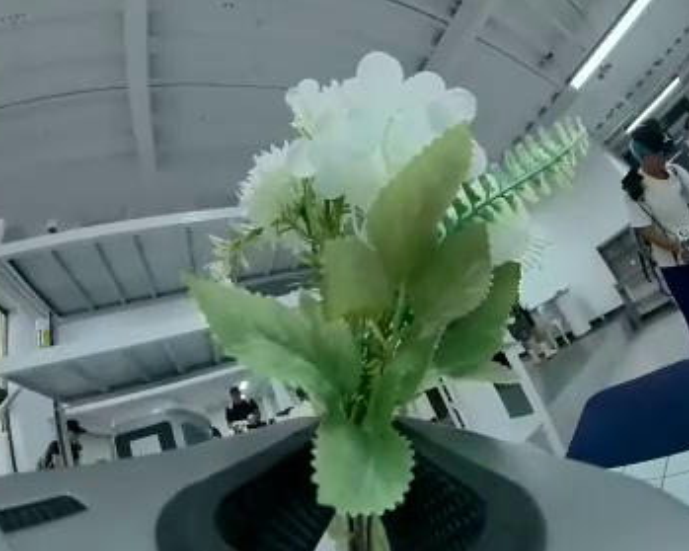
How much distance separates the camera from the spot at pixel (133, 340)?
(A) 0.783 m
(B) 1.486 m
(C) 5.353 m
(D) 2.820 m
(A) 0.783 m
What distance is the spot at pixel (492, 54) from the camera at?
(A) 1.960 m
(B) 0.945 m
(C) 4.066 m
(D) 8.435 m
(A) 1.960 m
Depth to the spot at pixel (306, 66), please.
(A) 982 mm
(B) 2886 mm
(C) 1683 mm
(C) 1683 mm
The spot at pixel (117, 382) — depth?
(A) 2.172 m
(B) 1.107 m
(B) 1.107 m
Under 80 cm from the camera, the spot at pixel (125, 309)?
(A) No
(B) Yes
(A) No
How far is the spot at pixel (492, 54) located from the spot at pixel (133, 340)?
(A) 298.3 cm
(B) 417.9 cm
(A) 298.3 cm
